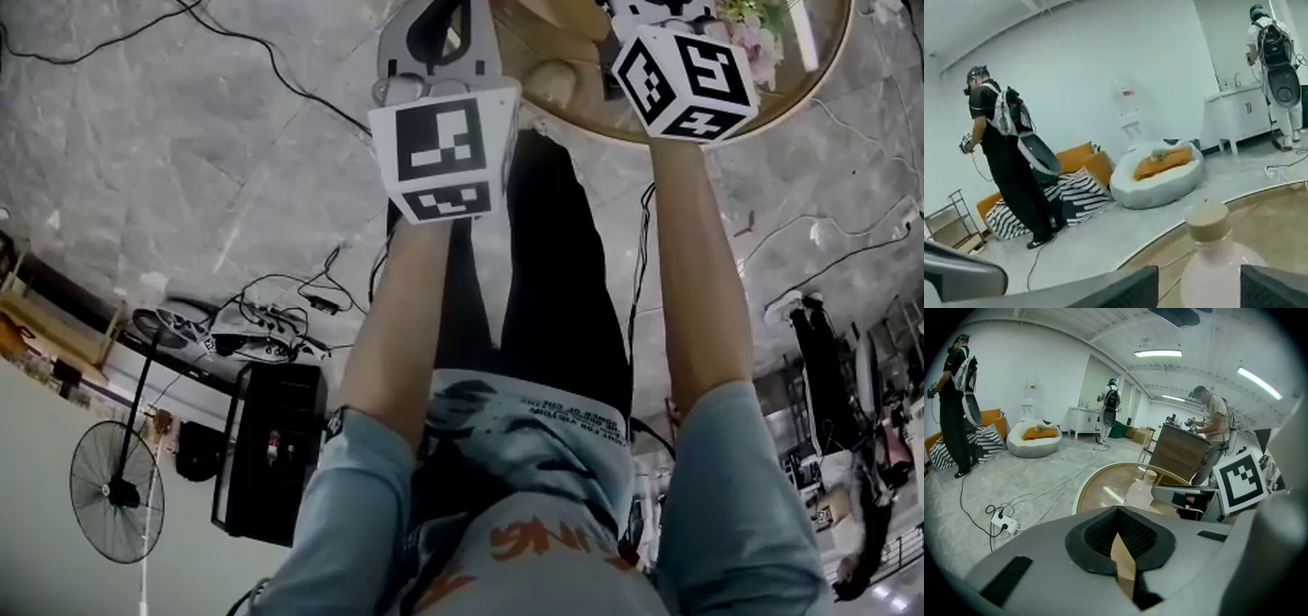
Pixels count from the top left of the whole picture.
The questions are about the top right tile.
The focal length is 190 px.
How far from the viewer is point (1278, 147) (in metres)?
1.580

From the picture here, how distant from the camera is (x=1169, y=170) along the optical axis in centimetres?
155.9

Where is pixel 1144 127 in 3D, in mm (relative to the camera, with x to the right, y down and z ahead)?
(327, -305, 2290)

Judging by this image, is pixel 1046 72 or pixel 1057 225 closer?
pixel 1057 225

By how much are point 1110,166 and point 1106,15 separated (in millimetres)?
2042

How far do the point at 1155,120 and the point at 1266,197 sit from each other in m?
2.350

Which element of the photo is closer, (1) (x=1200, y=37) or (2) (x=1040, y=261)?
(2) (x=1040, y=261)

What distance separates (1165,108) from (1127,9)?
149.7cm

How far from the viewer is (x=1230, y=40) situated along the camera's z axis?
2311 mm

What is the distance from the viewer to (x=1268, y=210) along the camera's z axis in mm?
256

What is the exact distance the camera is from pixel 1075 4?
255.0 centimetres

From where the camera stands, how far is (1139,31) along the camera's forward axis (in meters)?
2.454

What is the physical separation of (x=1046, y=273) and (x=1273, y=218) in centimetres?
141.1

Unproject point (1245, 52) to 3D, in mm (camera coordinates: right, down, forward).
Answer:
(1783, -1613, 2284)

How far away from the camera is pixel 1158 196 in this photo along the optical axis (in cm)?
147.2

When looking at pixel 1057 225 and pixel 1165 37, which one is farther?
pixel 1165 37

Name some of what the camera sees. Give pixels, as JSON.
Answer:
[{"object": "small container", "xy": [1205, 287]}]

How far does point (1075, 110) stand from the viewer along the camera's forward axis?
2.696 meters
